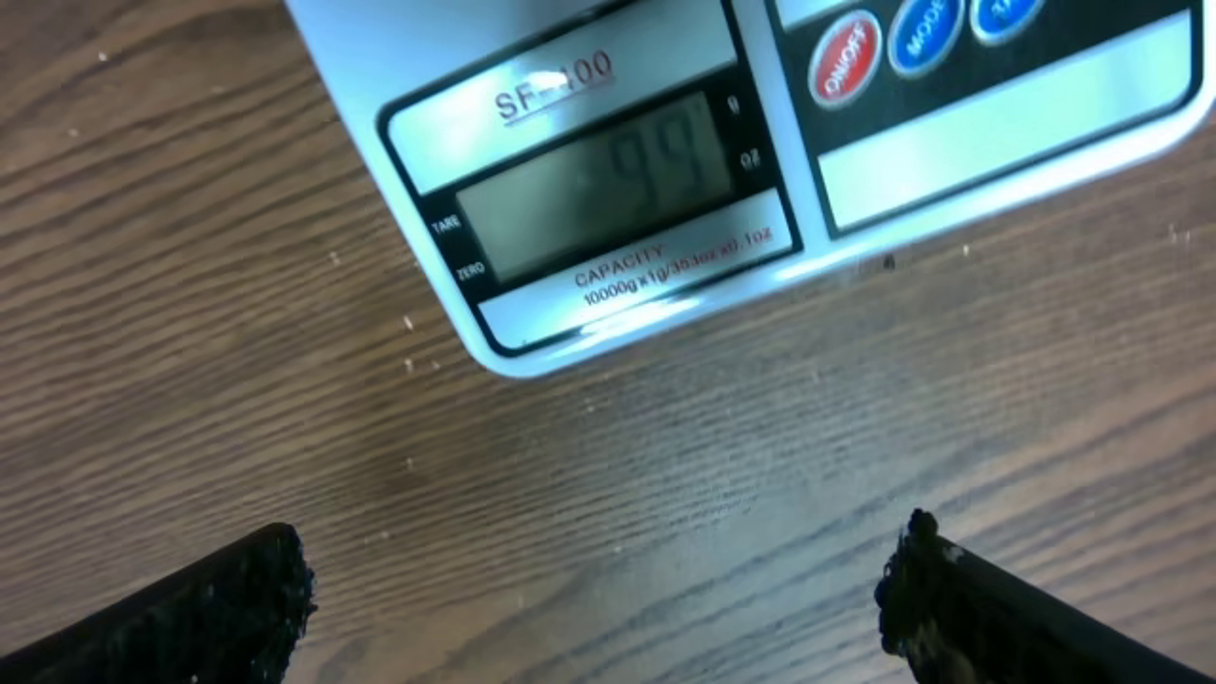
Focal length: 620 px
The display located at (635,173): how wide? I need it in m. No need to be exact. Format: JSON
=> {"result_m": 0.02}
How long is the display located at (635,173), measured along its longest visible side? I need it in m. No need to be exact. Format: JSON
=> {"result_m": 0.05}
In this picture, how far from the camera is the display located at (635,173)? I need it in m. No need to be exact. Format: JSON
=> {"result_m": 0.12}
